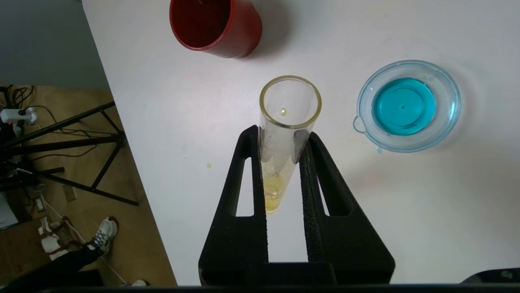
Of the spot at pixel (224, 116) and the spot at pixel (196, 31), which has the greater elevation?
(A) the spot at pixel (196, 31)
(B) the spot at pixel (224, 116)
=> (A) the spot at pixel (196, 31)
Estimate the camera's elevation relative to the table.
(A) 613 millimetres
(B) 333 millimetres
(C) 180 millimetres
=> (B) 333 millimetres
